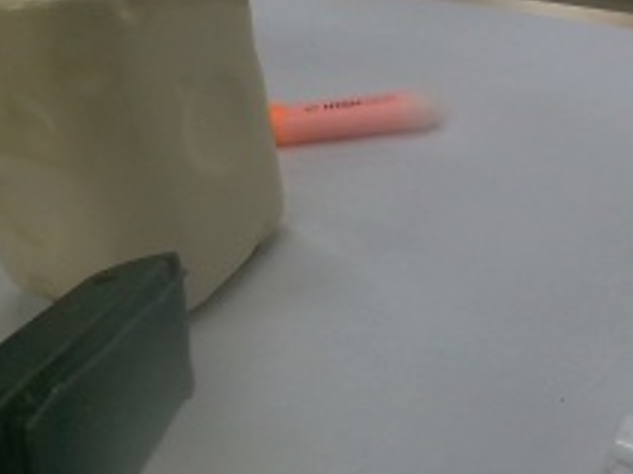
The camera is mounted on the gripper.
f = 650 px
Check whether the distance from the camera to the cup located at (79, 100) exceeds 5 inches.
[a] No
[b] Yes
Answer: [b] Yes
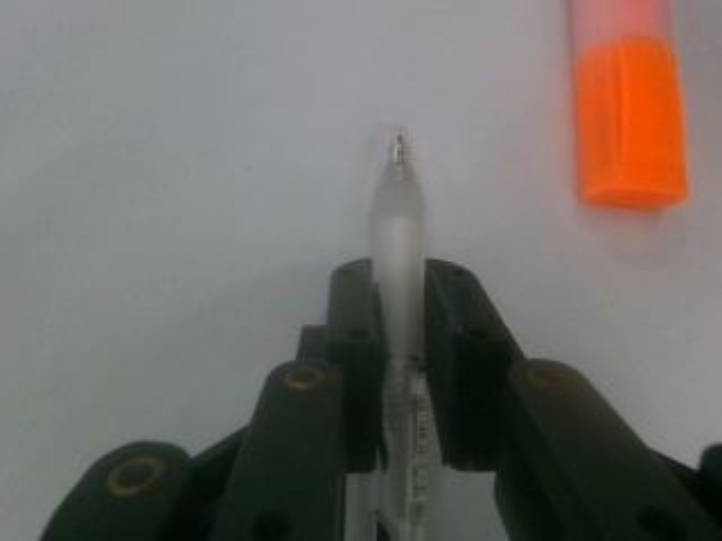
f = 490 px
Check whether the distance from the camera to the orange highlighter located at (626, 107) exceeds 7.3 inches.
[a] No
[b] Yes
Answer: [a] No
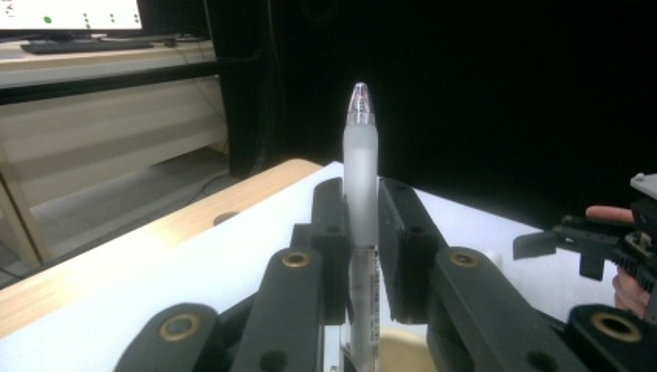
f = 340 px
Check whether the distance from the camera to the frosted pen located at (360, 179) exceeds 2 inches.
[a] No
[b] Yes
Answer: [b] Yes
